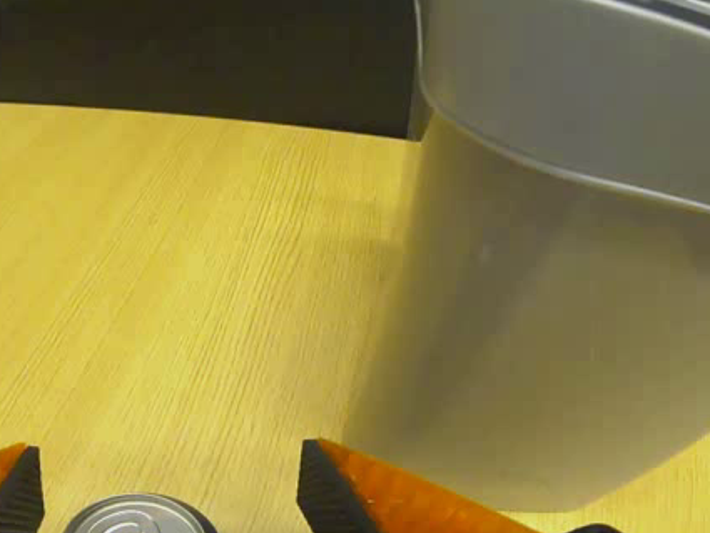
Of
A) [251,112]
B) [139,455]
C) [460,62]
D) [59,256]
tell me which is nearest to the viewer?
[460,62]

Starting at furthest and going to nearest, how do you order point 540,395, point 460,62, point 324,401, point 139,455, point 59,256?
1. point 59,256
2. point 324,401
3. point 139,455
4. point 540,395
5. point 460,62

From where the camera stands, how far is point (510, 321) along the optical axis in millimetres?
164

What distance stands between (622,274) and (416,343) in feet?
0.26

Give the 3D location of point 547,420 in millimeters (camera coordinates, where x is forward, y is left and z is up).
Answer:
(200, -82, -68)

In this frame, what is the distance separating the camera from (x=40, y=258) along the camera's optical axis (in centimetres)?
36.2

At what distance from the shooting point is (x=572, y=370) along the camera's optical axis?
175 mm

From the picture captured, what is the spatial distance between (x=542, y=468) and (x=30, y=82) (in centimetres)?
65.8

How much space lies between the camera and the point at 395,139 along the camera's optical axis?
1.824 feet

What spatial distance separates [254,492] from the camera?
0.27 meters

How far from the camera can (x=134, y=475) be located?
0.26 meters

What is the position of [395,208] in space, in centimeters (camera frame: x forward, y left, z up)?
(46.8, -3.7, 5.6)

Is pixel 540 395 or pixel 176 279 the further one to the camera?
pixel 176 279

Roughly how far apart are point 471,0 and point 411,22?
414mm

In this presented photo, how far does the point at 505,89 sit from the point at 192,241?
1.098ft

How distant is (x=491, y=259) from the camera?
15.1 centimetres

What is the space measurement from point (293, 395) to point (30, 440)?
16.0 cm

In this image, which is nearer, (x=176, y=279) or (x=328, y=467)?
(x=328, y=467)

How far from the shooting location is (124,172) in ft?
1.50

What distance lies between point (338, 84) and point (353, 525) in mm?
491

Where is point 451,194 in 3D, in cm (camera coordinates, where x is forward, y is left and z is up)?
(14.5, -2.7, 2.1)

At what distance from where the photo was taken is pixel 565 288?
0.15 m

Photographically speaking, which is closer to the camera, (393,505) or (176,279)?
(393,505)
